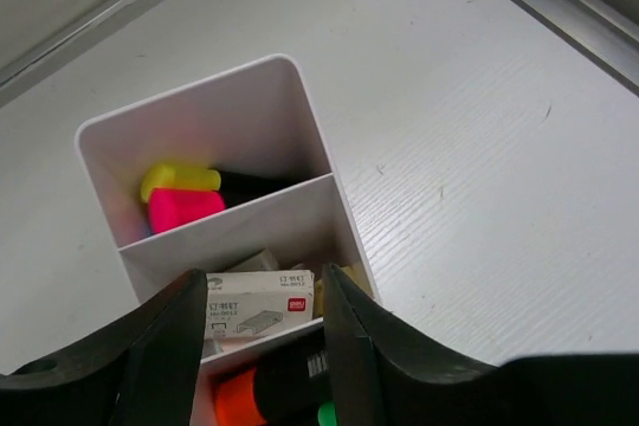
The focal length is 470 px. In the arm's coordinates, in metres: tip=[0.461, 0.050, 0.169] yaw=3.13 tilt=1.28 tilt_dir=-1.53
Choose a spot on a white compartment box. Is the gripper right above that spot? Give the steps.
White compartment box: pixel (290, 108)
Where the gripper would land: (296, 321)
Error right in the image ≈ 0.005 m
Error up in the image ≈ 0.087 m
Image right, in the arm's axes = (cos(yaw), sin(yaw)) = (cos(3.13), sin(3.13)) = (-1.000, 0.012)
Image up, in the arm's axes = (-sin(yaw), cos(yaw)) = (-0.012, -1.000)
Move = error right * image right + error up * image up = 0.005 * (-1.000, 0.012) + 0.087 * (-0.012, -1.000) = (-0.006, -0.087) m
Goal = tip + move = (0.461, 0.050) + (-0.006, -0.087) = (0.455, -0.037) m
Distance to move = sqrt((-0.006)^2 + (-0.087)^2) = 0.087 m
Lined up (within 0.02 m)? 0.087 >= 0.02, so no
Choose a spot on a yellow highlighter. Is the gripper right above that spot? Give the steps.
Yellow highlighter: pixel (179, 179)
Where the gripper would land: (296, 321)
Error right in the image ≈ -0.050 m
Error up in the image ≈ 0.061 m
Image right, in the arm's axes = (cos(yaw), sin(yaw)) = (cos(3.13), sin(3.13)) = (-1.000, 0.012)
Image up, in the arm's axes = (-sin(yaw), cos(yaw)) = (-0.012, -1.000)
Move = error right * image right + error up * image up = -0.050 * (-1.000, 0.012) + 0.061 * (-0.012, -1.000) = (0.049, -0.062) m
Goal = tip + move = (0.461, 0.050) + (0.049, -0.062) = (0.510, -0.012) m
Distance to move = sqrt(0.049^2 + (-0.062)^2) = 0.079 m
Lined up (within 0.02 m)? 0.079 >= 0.02, so no
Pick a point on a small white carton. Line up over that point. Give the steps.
Small white carton: pixel (255, 305)
Where the gripper would land: (296, 321)
Error right in the image ≈ -0.019 m
Error up in the image ≈ 0.007 m
Image right, in the arm's axes = (cos(yaw), sin(yaw)) = (cos(3.13), sin(3.13)) = (-1.000, 0.012)
Image up, in the arm's axes = (-sin(yaw), cos(yaw)) = (-0.012, -1.000)
Move = error right * image right + error up * image up = -0.019 * (-1.000, 0.012) + 0.007 * (-0.012, -1.000) = (0.019, -0.007) m
Goal = tip + move = (0.461, 0.050) + (0.019, -0.007) = (0.480, 0.043) m
Distance to move = sqrt(0.019^2 + (-0.007)^2) = 0.02025 m
Lined up before the move (within 0.02 m)? 0.02025 >= 0.02, so no
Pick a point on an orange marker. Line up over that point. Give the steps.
Orange marker: pixel (255, 391)
Where the gripper would land: (296, 321)
Error right in the image ≈ -0.020 m
Error up in the image ≈ -0.031 m
Image right, in the arm's axes = (cos(yaw), sin(yaw)) = (cos(3.13), sin(3.13)) = (-1.000, 0.012)
Image up, in the arm's axes = (-sin(yaw), cos(yaw)) = (-0.012, -1.000)
Move = error right * image right + error up * image up = -0.020 * (-1.000, 0.012) + (-0.031) * (-0.012, -1.000) = (0.020, 0.031) m
Goal = tip + move = (0.461, 0.050) + (0.020, 0.031) = (0.481, 0.081) m
Distance to move = sqrt(0.020^2 + 0.031^2) = 0.037 m
Lined up before the move (within 0.02 m)? 0.037 >= 0.02, so no
